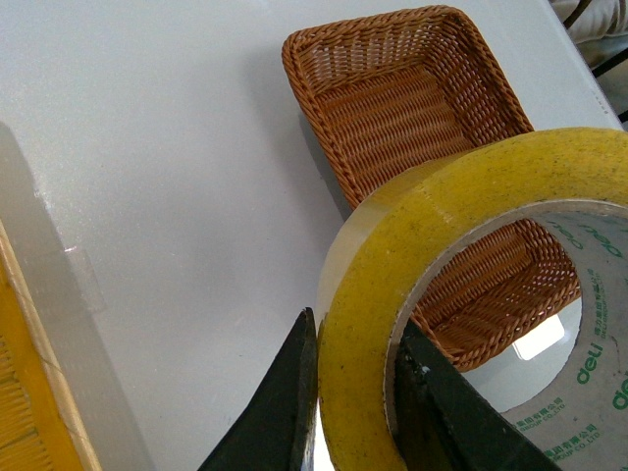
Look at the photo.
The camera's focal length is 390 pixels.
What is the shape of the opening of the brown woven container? The opening is roughly rectangular with rounded corners.
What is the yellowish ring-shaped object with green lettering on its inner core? A roll of adhesive tape
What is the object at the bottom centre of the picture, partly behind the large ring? It appears to be the black gripper of the device carrying the camera.
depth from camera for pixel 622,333 12 cm
